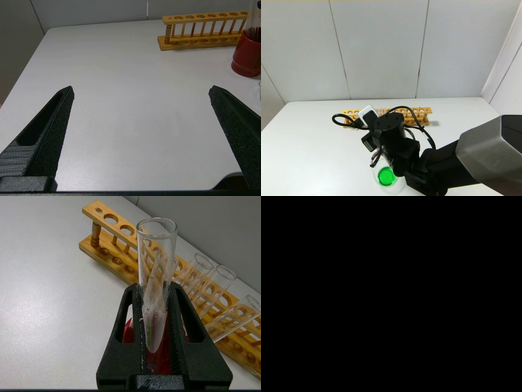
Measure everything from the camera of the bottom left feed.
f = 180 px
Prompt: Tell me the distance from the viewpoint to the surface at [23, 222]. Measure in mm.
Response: Approx. 328 mm.

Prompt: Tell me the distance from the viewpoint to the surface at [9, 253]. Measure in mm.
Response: Approx. 287 mm.

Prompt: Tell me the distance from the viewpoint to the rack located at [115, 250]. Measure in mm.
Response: Approx. 337 mm.

